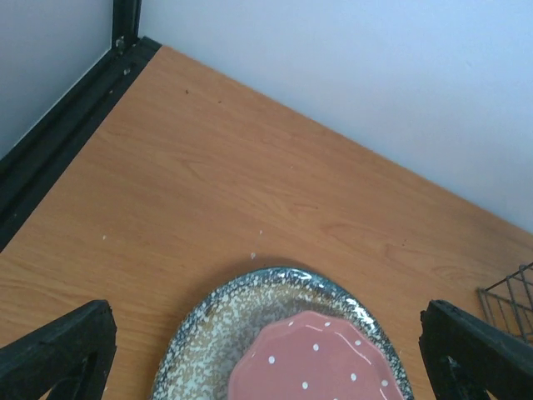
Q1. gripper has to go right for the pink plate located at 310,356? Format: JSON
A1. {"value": true}

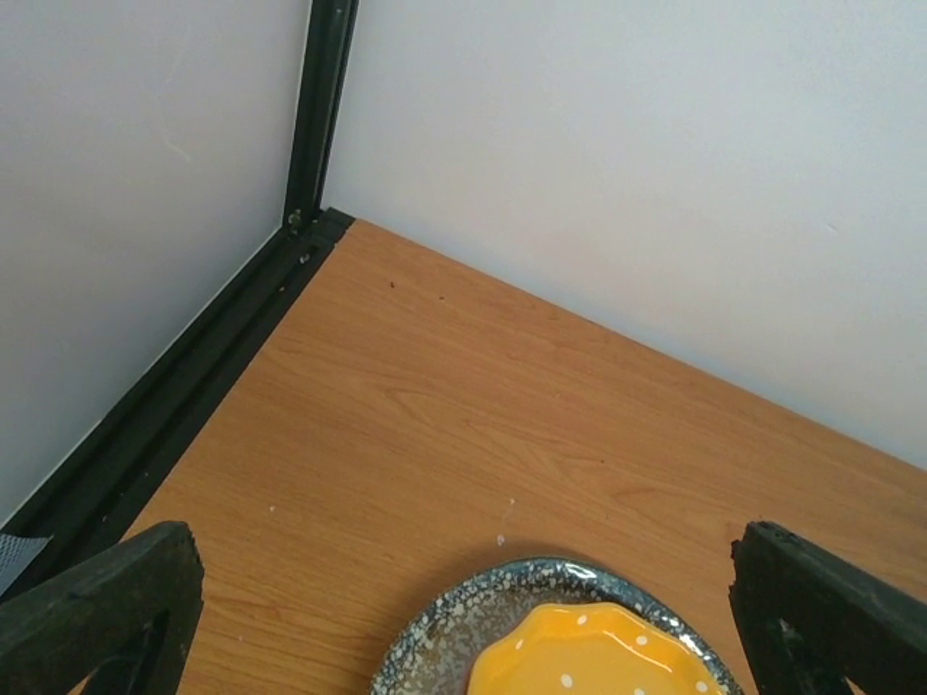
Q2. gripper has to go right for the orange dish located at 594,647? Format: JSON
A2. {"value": true}

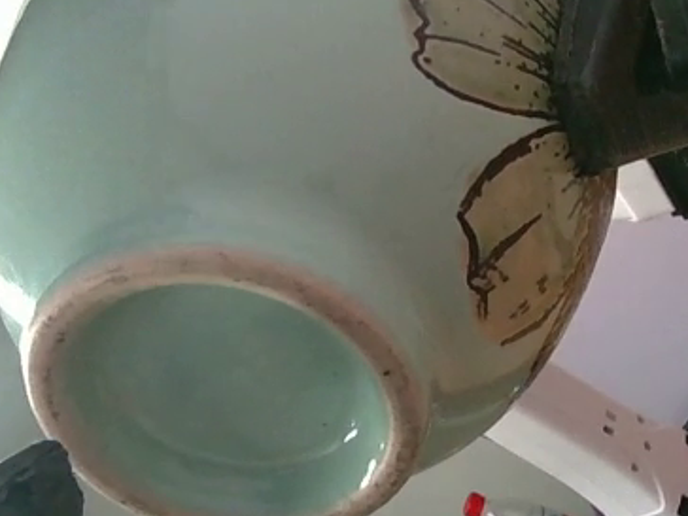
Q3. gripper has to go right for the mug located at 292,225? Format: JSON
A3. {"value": false}

